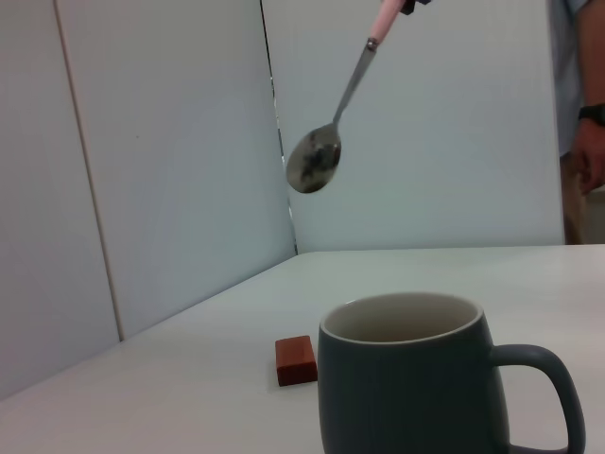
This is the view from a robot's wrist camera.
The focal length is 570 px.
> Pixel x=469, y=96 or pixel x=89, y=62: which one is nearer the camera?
It looks like pixel x=89, y=62 is nearer.
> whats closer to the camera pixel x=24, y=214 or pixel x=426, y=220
Pixel x=24, y=214 is nearer the lens.
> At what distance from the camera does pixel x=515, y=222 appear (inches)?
About 31 in from the camera.
